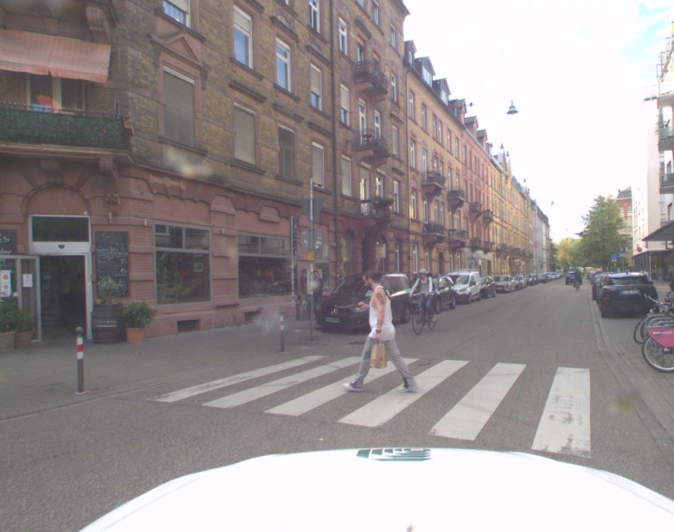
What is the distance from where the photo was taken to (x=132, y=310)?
1187 cm

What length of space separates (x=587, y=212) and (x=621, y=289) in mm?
55524

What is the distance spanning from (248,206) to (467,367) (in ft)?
35.5

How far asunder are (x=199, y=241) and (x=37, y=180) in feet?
14.1

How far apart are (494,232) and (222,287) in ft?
155

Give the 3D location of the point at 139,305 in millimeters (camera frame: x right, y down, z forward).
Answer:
(-4797, 974, 11799)

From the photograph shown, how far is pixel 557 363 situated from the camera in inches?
294

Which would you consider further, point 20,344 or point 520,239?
point 520,239

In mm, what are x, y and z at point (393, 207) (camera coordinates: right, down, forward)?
(3543, -3457, 27305)

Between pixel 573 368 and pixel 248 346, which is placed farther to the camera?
pixel 248 346

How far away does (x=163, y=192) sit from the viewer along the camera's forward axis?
13072mm

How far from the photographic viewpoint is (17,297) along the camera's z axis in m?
11.3

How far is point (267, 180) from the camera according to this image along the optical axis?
17.1 m

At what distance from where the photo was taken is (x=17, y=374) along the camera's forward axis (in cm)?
826

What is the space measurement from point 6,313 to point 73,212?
2.72 metres

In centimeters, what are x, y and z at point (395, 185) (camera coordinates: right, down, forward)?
(381, -498, 2822)

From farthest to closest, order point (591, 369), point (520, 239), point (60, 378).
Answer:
point (520, 239), point (60, 378), point (591, 369)

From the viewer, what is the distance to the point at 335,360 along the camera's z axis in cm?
871

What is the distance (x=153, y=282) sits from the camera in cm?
1261

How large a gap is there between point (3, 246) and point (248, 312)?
6753 millimetres

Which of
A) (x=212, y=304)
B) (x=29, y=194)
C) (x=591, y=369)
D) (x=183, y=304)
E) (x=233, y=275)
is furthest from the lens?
(x=233, y=275)

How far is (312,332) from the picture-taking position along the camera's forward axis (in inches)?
525

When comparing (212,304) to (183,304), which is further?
(212,304)
